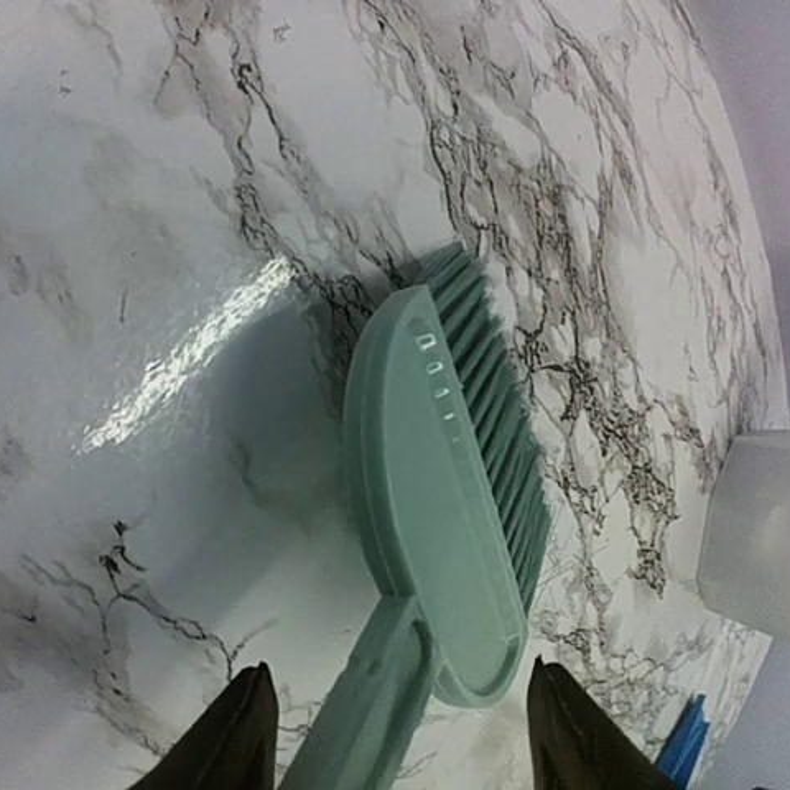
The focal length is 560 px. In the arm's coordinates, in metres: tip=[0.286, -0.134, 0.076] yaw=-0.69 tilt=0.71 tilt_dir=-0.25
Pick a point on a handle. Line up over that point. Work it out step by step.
Handle: pixel (374, 700)
Where the gripper would land: (382, 679)
Gap right in the picture ~ -0.004 m
Gap up in the picture ~ -0.001 m
Picture right, in the arm's axes = (cos(yaw), sin(yaw)) = (cos(-0.69), sin(-0.69)) = (0.771, -0.637)
Picture up, in the arm's axes = (-sin(yaw), cos(yaw)) = (0.637, 0.771)
Move = gap right * picture right + gap up * picture up = -0.004 * (0.771, -0.637) + (-0.001) * (0.637, 0.771) = (-0.004, 0.002) m
Target = tip + move = (0.286, -0.134) + (-0.004, 0.002) = (0.282, -0.132) m
Distance to move = sqrt((-0.004)**2 + 0.002**2) = 0.004 m
Lined up already (within 0.02 m)? 0.004 < 0.02, so yes
